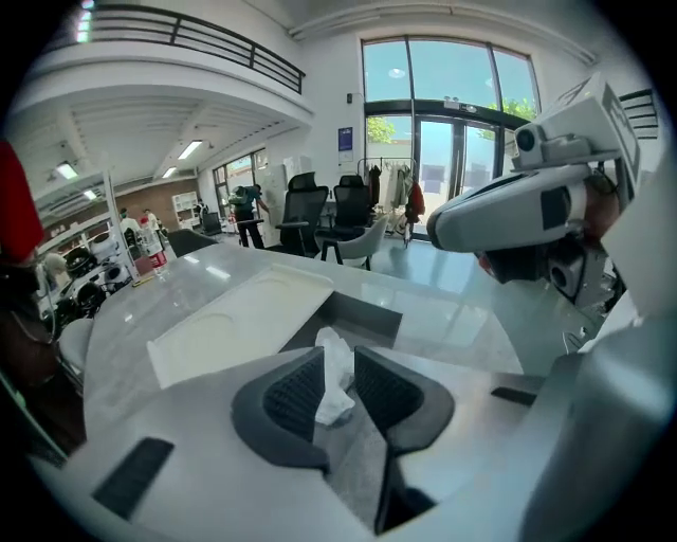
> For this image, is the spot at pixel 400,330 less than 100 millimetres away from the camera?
No
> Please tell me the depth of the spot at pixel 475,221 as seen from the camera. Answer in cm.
6.5
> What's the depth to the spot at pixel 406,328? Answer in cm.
25.8
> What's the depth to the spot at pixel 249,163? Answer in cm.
360.5
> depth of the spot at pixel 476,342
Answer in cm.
21.3
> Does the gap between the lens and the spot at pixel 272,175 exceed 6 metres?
No
